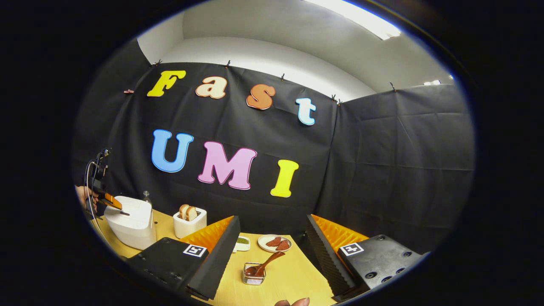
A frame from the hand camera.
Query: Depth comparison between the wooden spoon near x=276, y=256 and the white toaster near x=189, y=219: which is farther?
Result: It would be the white toaster.
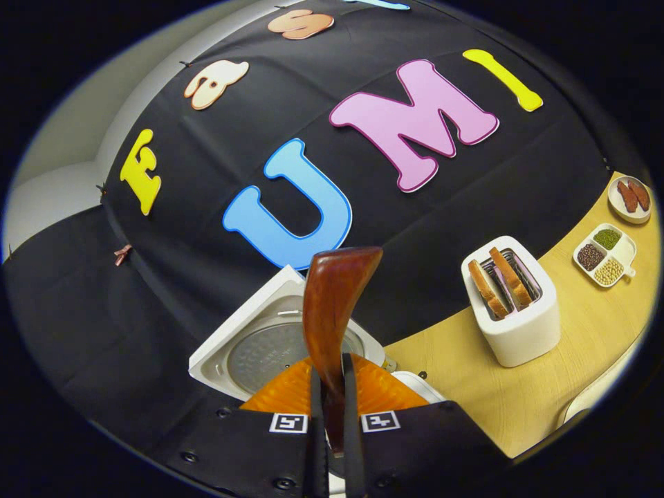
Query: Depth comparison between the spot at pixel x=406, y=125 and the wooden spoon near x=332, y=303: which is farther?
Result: It would be the spot at pixel x=406, y=125.
